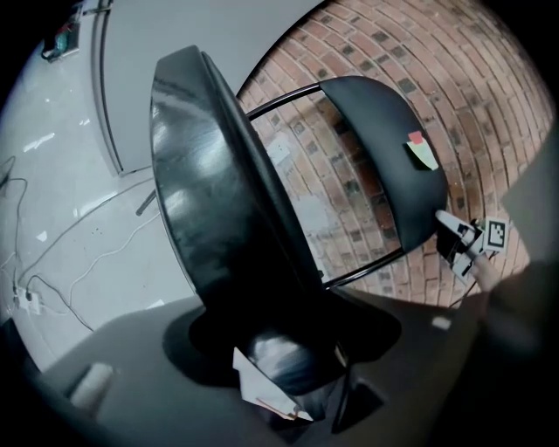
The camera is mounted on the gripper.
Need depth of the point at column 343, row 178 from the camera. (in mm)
389
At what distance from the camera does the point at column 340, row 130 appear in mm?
332
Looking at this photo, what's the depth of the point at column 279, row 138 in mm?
459
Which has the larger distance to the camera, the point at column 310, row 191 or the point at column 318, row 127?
point at column 310, row 191
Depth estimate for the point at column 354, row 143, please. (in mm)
326
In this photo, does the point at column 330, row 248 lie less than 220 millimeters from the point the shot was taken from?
No
